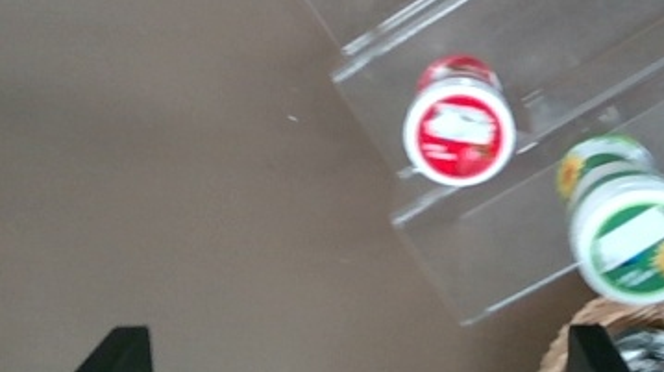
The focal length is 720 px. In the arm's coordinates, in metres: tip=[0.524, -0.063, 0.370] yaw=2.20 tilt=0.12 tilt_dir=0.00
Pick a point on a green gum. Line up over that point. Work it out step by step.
Green gum: pixel (637, 234)
Going straight down, the gripper lands at: (420, 96)
Error right in the image ~ 0.095 m
Error up in the image ~ -0.044 m
Image right, in the arm's axes = (cos(yaw), sin(yaw)) = (cos(2.20), sin(2.20)) = (-0.589, 0.808)
Image up, in the arm's axes = (-sin(yaw), cos(yaw)) = (-0.808, -0.589)
Move = error right * image right + error up * image up = 0.095 * (-0.589, 0.808) + (-0.044) * (-0.808, -0.589) = (-0.020, 0.103) m
Goal = tip + move = (0.524, -0.063) + (-0.020, 0.103) = (0.504, 0.040) m
Distance to move = sqrt((-0.020)**2 + 0.103**2) = 0.105 m
Lined up before moving (within 0.02 m)? 0.105 >= 0.02, so no
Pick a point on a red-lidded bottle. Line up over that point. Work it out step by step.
Red-lidded bottle: pixel (459, 134)
Going straight down, the gripper lands at: (420, 96)
Error right in the image ~ 0.020 m
Error up in the image ~ -0.018 m
Image right, in the arm's axes = (cos(yaw), sin(yaw)) = (cos(2.20), sin(2.20)) = (-0.589, 0.808)
Image up, in the arm's axes = (-sin(yaw), cos(yaw)) = (-0.808, -0.589)
Move = error right * image right + error up * image up = 0.020 * (-0.589, 0.808) + (-0.018) * (-0.808, -0.589) = (0.003, 0.027) m
Goal = tip + move = (0.524, -0.063) + (0.003, 0.027) = (0.527, -0.036) m
Distance to move = sqrt(0.003**2 + 0.027**2) = 0.027 m
Lined up before moving (within 0.02 m)? 0.027 >= 0.02, so no
